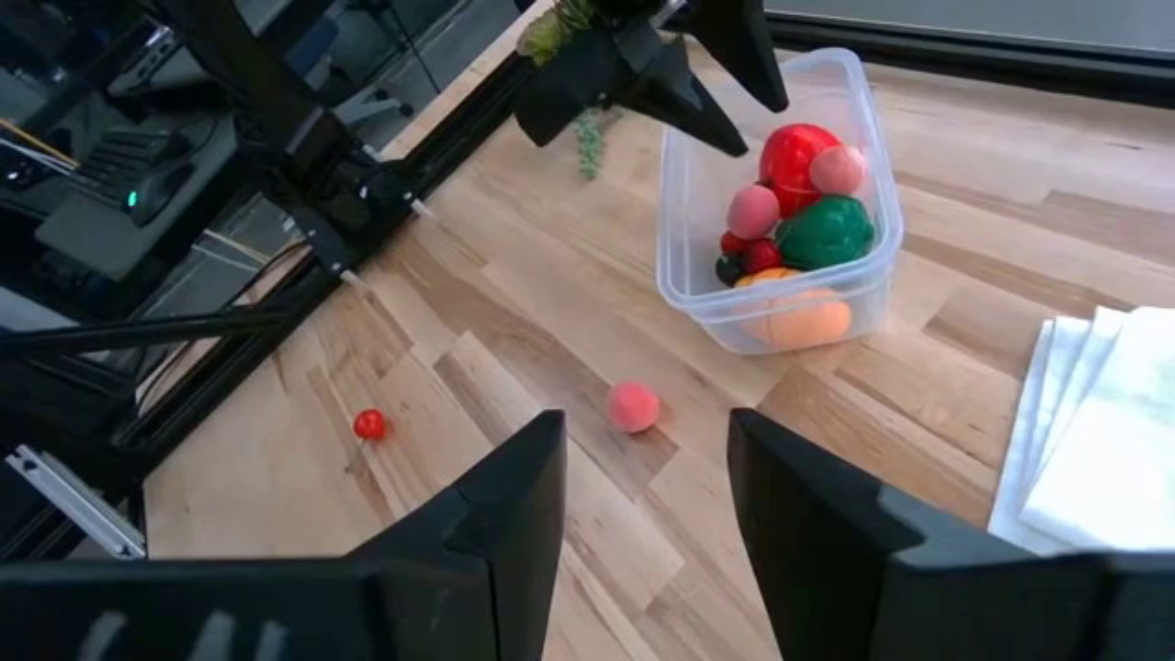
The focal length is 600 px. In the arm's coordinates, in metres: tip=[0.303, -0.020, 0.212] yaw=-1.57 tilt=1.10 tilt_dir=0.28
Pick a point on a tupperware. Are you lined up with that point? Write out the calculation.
Tupperware: at (781, 204)
Spot straight below the gripper: (871, 651)
Error right in the image ≈ 0.019 m, ignoring height (the point only appears left of the landing spot because of the viewpoint)
Error up in the image ≈ 0.244 m
Image right, in the arm's axes = (cos(yaw), sin(yaw)) = (cos(-1.57), sin(-1.57)) = (0.001, -1.000)
Image up, in the arm's axes = (-sin(yaw), cos(yaw)) = (1.000, 0.001)
Move = error right × image right + error up × image up = 0.019 × (0.001, -1.000) + 0.244 × (1.000, 0.001) = (0.244, -0.019) m
New position = tip + move = (0.303, -0.020) + (0.244, -0.019) = (0.547, -0.039) m
Distance to move = √(0.244² + (-0.019)²) = 0.245 m
Lined up (within 0.02 m)? 0.245 ≥ 0.02, so no
